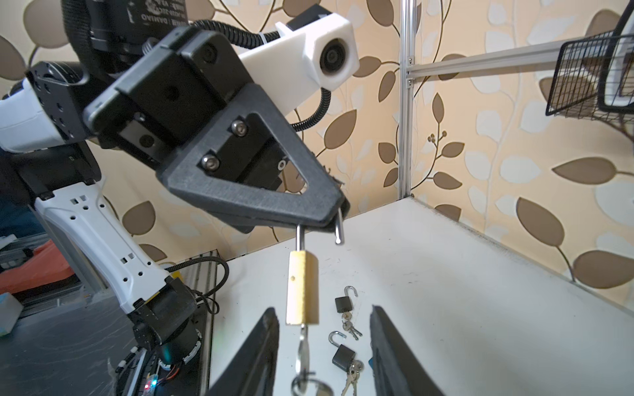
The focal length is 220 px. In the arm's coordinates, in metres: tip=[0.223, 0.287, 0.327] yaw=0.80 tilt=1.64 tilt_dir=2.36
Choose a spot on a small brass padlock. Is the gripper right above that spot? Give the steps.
Small brass padlock: at (301, 288)
Going straight down, the gripper lands at: (322, 319)
Gap right in the image ≈ -0.005 m
Gap up in the image ≈ -0.005 m (as if seen from straight overhead; perspective puts the point's pixel above the landing spot)
Image right, in the arm's axes = (cos(yaw), sin(yaw)) = (cos(0.80), sin(0.80)) = (0.697, 0.717)
Image up, in the arm's axes = (-sin(yaw), cos(yaw)) = (-0.717, 0.697)
Move = gap right × image right + gap up × image up = -0.005 × (0.697, 0.717) + (-0.005) × (-0.717, 0.697) = (0.000, -0.007) m
New position = tip + move = (0.223, 0.287) + (0.000, -0.007) = (0.223, 0.280) m
Length of the move = √(0.000² + (-0.007)²) = 0.007 m
Lined up (within 0.02 m)? 0.007 < 0.02, so yes
